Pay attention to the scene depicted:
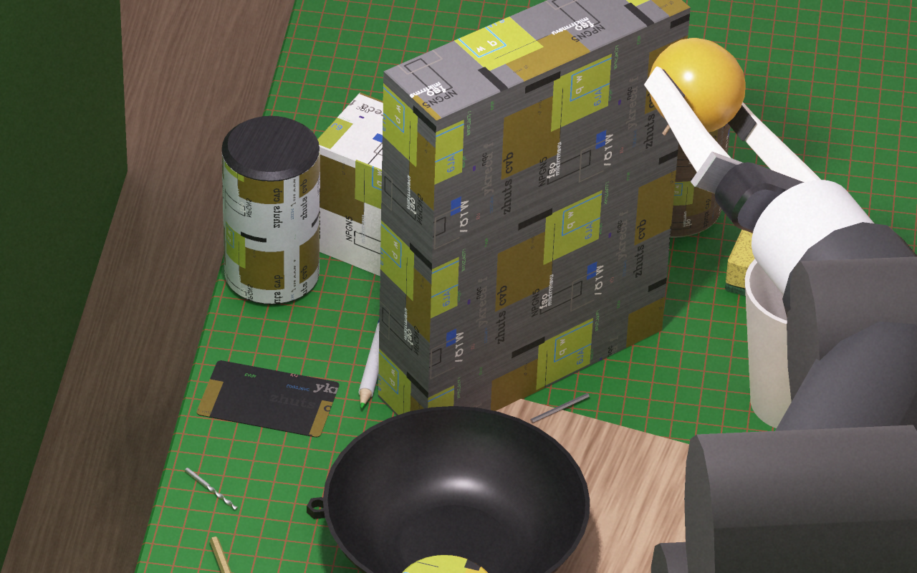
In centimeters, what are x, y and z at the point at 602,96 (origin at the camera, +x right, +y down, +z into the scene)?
(9.2, -12.1, 238.1)

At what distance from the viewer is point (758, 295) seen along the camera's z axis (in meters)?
2.488

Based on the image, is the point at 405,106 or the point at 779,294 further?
the point at 779,294

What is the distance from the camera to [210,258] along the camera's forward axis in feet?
11.534

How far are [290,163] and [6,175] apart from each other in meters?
0.602

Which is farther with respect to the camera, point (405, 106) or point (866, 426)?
point (405, 106)

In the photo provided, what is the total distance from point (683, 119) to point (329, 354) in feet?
1.330

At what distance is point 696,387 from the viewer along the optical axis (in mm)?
2536

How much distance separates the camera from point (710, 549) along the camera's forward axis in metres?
1.925

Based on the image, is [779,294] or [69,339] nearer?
[779,294]

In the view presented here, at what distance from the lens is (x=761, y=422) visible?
98.94 inches

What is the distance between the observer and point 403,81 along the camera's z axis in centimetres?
231.9

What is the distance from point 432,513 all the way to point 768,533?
1.812 feet

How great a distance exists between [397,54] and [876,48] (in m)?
0.360

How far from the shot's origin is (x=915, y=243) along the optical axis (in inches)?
104.26

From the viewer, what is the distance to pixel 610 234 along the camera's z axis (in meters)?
2.473

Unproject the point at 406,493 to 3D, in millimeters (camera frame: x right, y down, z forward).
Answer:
(-34, 135, 2442)
